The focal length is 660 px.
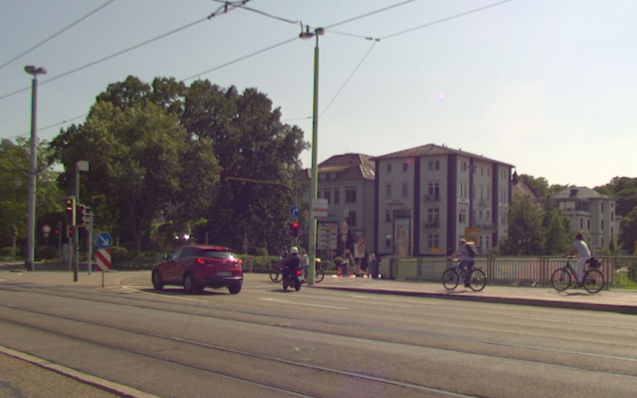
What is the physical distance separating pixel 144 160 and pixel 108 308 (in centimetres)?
3975

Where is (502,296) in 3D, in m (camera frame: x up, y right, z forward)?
(-2.66, 5.15, 18.10)

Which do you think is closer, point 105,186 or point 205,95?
point 105,186

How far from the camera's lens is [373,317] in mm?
12817

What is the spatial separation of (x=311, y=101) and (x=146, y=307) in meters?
15.5

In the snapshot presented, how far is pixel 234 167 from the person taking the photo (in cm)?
7446

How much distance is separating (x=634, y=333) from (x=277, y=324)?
6.06 m

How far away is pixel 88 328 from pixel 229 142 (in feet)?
206

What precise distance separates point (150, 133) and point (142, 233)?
8.79 meters

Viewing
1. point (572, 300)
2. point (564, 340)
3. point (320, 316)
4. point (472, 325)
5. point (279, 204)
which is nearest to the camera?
point (564, 340)

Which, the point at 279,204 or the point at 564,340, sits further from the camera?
the point at 279,204

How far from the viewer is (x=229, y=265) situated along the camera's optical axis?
2075 cm

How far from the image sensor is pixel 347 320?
1229cm

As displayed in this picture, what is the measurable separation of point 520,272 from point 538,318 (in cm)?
1067

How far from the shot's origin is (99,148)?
5207 cm

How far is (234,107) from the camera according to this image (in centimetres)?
7896

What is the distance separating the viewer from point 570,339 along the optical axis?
9.42 metres

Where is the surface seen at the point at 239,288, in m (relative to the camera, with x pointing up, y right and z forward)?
(-2.80, -2.52, 21.28)

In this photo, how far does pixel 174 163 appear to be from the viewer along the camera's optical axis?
5237cm

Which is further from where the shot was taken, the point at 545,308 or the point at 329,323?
the point at 545,308

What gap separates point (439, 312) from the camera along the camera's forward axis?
587 inches

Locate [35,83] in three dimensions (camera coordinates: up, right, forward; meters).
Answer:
(7.21, -18.26, 44.65)

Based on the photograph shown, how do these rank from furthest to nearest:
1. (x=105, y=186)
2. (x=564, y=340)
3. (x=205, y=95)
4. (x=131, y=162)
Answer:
(x=205, y=95) → (x=105, y=186) → (x=131, y=162) → (x=564, y=340)
